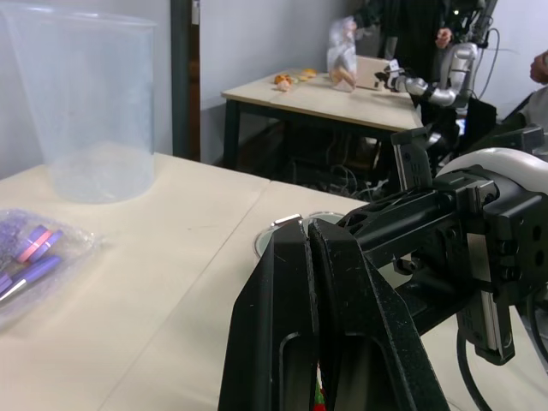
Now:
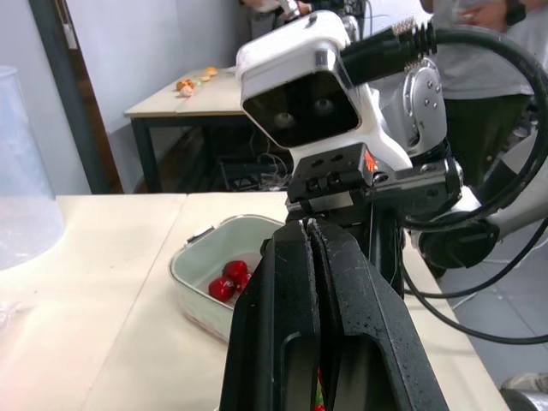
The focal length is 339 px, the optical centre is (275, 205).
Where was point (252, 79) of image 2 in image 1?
moved
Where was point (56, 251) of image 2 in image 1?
[141, 200]
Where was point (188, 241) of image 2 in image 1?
[275, 224]
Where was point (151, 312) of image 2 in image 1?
[221, 282]
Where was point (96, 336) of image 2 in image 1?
[166, 289]
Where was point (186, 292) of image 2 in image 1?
hidden
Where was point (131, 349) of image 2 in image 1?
[197, 311]
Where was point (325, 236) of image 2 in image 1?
on the gripper
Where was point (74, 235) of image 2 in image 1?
[160, 190]
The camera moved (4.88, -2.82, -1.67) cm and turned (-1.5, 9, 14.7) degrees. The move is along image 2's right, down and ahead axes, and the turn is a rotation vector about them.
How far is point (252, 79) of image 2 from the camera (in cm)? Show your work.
Match in image 1: it moved, so can't triangulate
Depth by eye ≈ 13.2 cm
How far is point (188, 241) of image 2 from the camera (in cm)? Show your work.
Match in image 1: (275, 224)
Lens distortion: small
Without the rotation = (275, 224) rotated by (1.5, -9, -14.7) degrees = (226, 222)
Disparity in x = 226 − 188 = 38 px
Pixels from centre = 226 − 275 = -49 px
Depth = (focal length × move right − pixels from centre × move ahead) ÷ disparity = (339 × 4.88 − (-49) × (-1.67)) ÷ 38 = (1654.32 − 81.83) ÷ 38 = 1572.49 ÷ 38 = 41.4 cm
